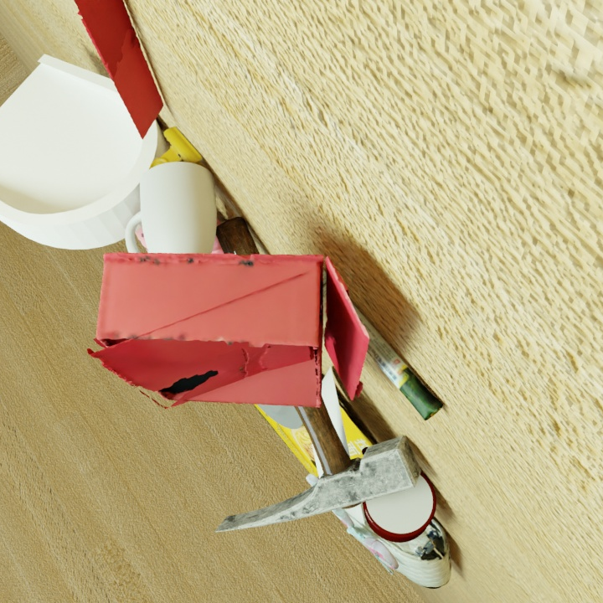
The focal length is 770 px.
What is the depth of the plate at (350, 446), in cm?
84.9
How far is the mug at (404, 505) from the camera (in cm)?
81.4
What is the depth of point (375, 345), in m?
0.534
